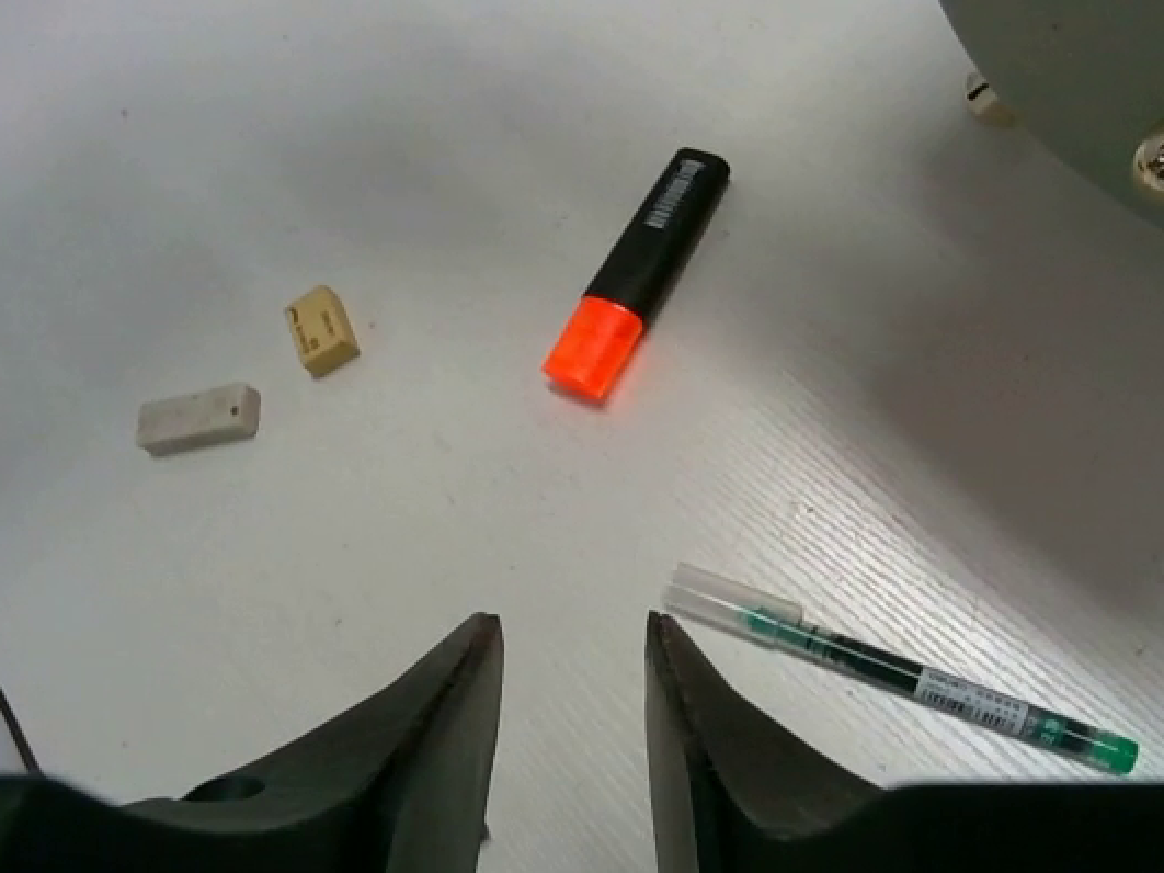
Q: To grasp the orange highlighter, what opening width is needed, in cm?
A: 2.6
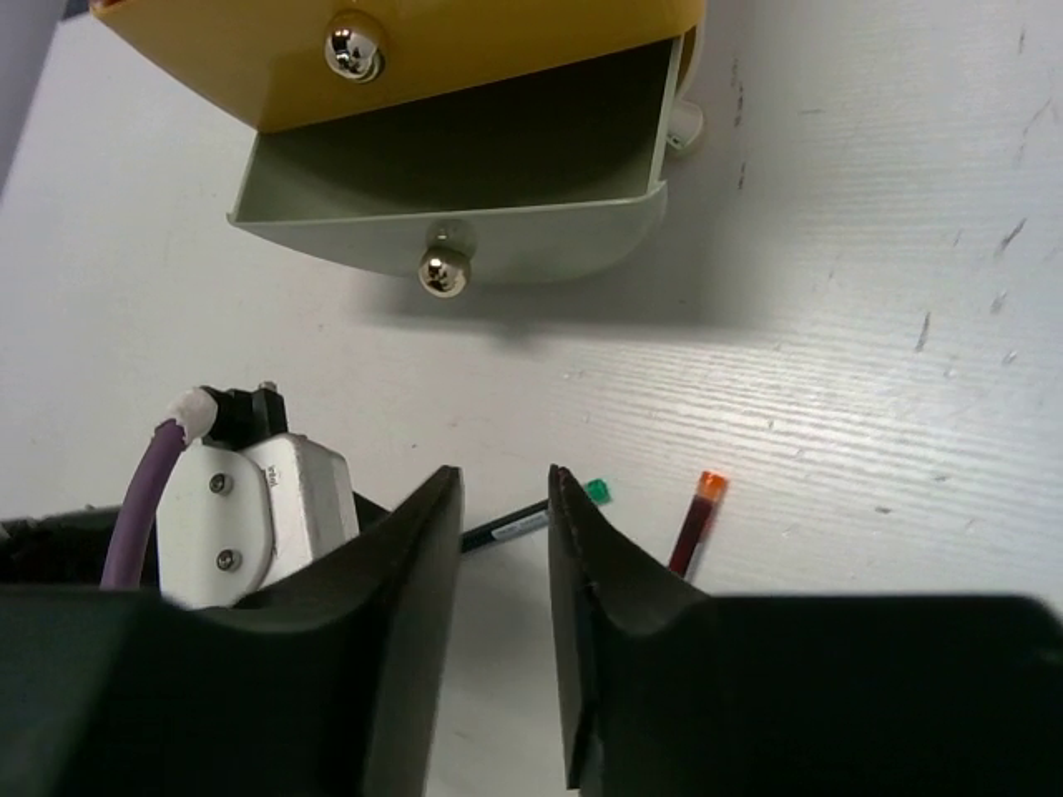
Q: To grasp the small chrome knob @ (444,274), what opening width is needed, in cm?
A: 2.2
